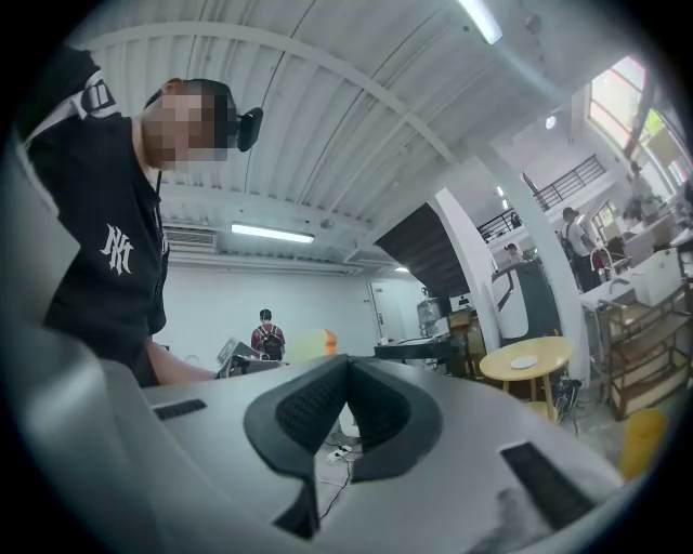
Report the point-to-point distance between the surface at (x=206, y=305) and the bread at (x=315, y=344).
approx. 329 cm
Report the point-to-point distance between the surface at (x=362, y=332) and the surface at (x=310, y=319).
approx. 135 cm
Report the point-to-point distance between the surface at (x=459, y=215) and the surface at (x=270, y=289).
approx. 387 cm
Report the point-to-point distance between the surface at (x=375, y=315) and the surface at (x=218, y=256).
approx. 379 cm
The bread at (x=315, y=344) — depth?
approx. 25 cm
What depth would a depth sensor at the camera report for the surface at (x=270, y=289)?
approx. 313 cm
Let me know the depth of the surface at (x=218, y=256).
approx. 248 cm
